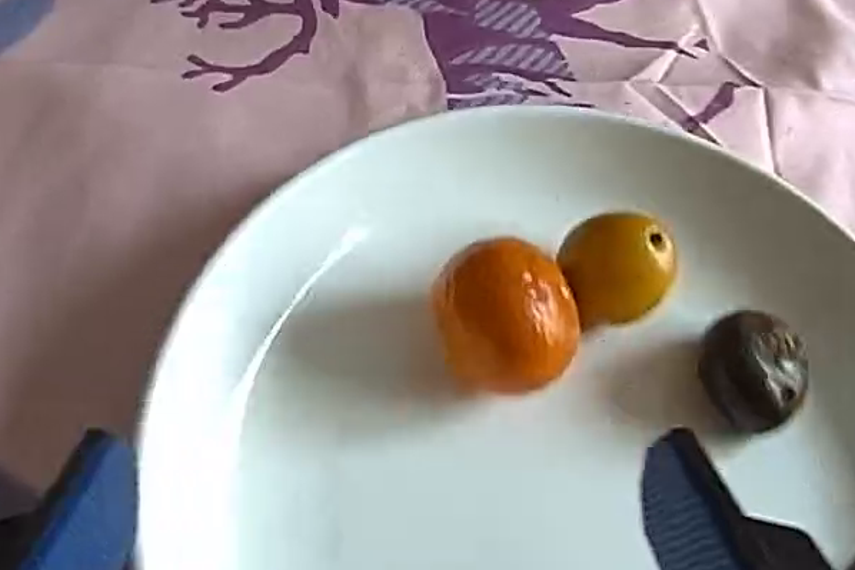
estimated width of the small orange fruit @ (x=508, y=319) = 37 millimeters
